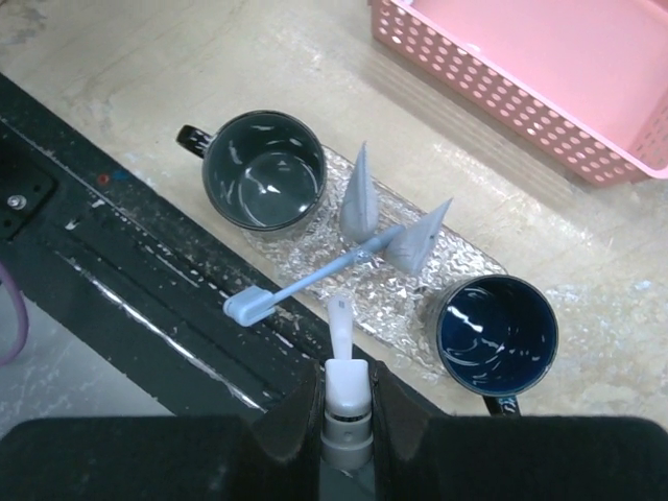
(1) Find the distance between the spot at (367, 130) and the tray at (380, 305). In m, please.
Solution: 0.164
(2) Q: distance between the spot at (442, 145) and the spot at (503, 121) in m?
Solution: 0.061
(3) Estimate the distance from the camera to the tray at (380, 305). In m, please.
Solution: 0.414
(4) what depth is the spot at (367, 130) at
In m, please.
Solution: 0.429
